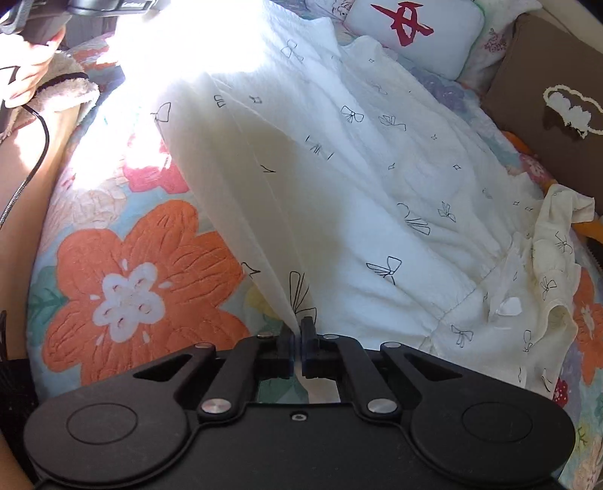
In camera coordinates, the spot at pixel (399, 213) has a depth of 0.250 m.
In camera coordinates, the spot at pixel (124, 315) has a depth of 0.172 m.
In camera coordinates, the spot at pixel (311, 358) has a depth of 0.093 m.
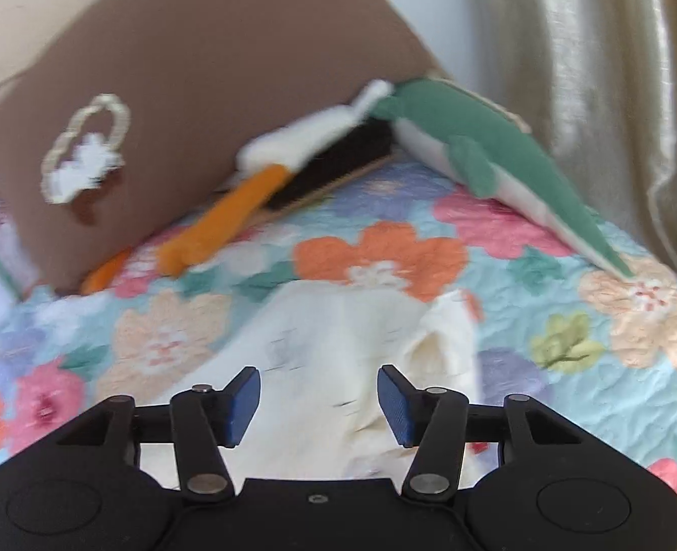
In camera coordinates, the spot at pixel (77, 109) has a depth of 0.346 m.
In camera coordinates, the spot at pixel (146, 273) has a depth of 0.434 m.
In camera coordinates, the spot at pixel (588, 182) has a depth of 0.570 m.
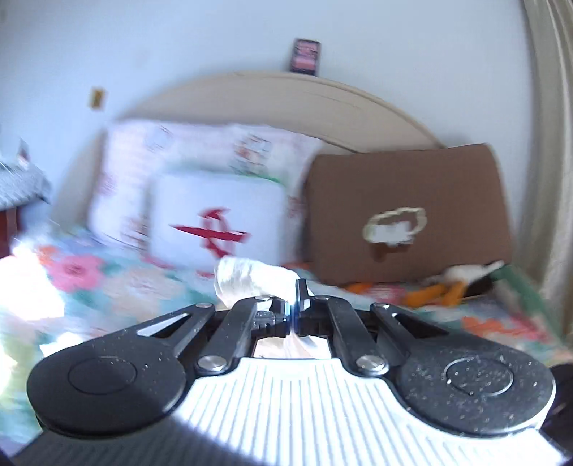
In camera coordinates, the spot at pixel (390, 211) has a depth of 0.621 m.
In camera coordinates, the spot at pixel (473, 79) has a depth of 0.735 m.
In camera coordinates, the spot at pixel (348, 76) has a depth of 0.746 m.
